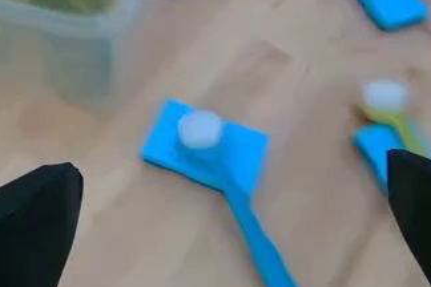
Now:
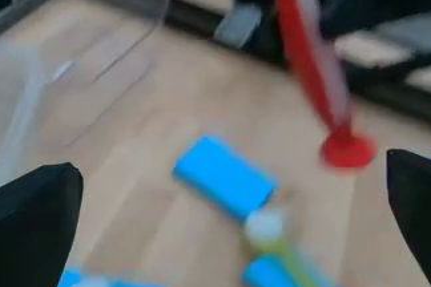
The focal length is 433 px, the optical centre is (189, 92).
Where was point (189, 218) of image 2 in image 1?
[301, 79]
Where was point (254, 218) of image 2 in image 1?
[374, 86]
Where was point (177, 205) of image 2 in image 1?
[291, 66]
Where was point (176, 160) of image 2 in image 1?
[293, 22]
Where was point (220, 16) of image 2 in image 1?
out of view
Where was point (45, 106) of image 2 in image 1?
out of view
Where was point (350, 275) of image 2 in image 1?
out of view
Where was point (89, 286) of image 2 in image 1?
[203, 116]
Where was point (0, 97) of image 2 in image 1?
out of view
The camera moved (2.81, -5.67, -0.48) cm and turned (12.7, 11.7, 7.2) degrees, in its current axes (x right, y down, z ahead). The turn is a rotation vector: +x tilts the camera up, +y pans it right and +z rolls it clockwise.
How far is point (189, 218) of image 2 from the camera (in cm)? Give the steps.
Same point in image 1: (301, 79)
Lens distortion: small
Corrected for the turn = (301, 79) rotated by (-12.7, -11.7, -7.2) degrees = (215, 167)
Shift in y = 167 - 218 = -51 px
Pixels from centre = 167 - 92 = 75 px
Depth = (focal length · move down - pixels from centre · move ahead) / shift = (433 · (-5.67) - 75 · (-0.48)) / (-51) = (-2455.11 - (-36)) / (-51) = -2419.11 / (-51) = 47.4 cm
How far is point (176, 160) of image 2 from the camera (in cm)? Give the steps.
Same point in image 1: (293, 22)
Lens distortion: small
Corrected for the turn = (293, 22) rotated by (-12.7, -11.7, -7.2) degrees = (199, 113)
Shift in y = 113 - 160 = -47 px
Pixels from centre = 113 - 92 = 21 px
Depth = (focal length · move down - pixels from centre · move ahead) / shift = (433 · (-5.67) - 21 · (-0.48)) / (-47) = (-2455.11 - (-10.08)) / (-47) = -2445.03 / (-47) = 52.0 cm
